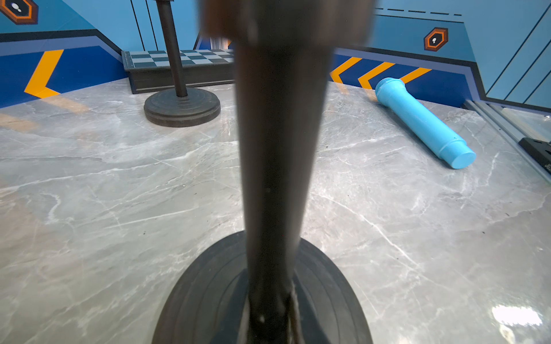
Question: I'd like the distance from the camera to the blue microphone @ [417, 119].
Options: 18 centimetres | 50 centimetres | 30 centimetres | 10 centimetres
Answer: 30 centimetres

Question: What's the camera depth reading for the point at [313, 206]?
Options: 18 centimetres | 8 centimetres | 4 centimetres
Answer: 18 centimetres

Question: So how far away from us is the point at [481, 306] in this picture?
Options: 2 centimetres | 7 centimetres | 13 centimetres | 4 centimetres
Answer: 13 centimetres

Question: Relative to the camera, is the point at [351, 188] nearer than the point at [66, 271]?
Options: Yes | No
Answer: No

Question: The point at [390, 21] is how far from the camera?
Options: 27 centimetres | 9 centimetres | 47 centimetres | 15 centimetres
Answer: 47 centimetres

